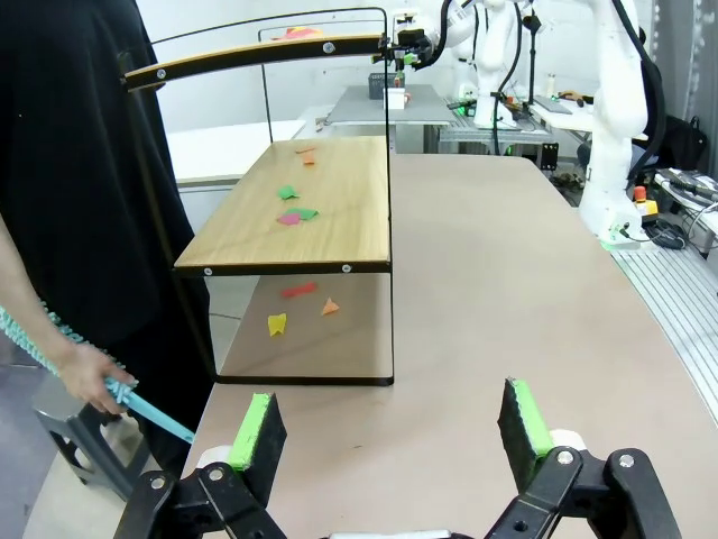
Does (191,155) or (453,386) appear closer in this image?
(453,386)

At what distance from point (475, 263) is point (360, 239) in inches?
12.28

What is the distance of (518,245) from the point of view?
2.195 feet

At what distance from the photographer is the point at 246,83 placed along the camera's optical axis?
270.4 centimetres

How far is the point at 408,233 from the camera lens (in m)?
0.719

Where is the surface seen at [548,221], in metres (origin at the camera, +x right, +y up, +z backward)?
(0.363, 0.107, -0.739)

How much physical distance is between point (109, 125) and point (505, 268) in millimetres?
636

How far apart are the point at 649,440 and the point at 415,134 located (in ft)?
8.212

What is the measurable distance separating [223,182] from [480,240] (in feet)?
2.318

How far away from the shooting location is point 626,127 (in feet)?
2.484

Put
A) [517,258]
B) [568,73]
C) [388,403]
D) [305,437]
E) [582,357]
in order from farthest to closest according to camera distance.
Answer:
[568,73] → [517,258] → [582,357] → [388,403] → [305,437]

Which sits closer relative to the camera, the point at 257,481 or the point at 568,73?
the point at 257,481

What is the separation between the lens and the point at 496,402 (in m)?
0.406

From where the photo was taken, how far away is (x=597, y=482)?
0.081 m

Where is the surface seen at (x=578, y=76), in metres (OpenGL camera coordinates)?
(1.778, 1.642, -2.752)

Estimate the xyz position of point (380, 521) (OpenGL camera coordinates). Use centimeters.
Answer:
(1.6, -21.0, -30.6)

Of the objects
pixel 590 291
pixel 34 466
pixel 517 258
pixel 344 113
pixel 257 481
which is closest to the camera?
pixel 257 481

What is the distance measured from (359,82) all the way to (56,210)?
9.335 feet

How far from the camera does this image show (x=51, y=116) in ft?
1.255

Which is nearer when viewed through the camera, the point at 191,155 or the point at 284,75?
the point at 191,155

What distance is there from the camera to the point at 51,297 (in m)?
0.466

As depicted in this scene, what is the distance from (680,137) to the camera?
1994 mm

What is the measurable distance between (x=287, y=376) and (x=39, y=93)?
47.9 centimetres
